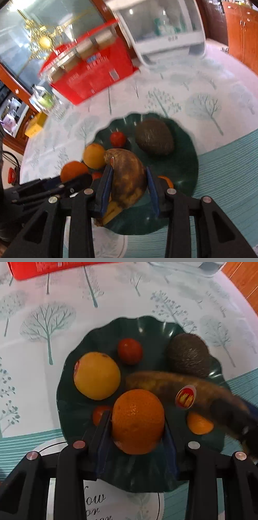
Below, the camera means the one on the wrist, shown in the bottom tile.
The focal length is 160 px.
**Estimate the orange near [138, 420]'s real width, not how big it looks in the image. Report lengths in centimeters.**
Approx. 3.5cm.

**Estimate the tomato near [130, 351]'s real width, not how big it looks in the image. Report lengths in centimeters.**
Approx. 3.3cm.

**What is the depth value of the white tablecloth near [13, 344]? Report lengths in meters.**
Approx. 0.198m.

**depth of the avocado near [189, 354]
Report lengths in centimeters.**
Approx. 19.2cm.

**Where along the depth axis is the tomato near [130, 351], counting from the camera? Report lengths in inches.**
Approx. 8.0in.

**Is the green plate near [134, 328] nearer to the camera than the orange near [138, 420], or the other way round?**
The orange.

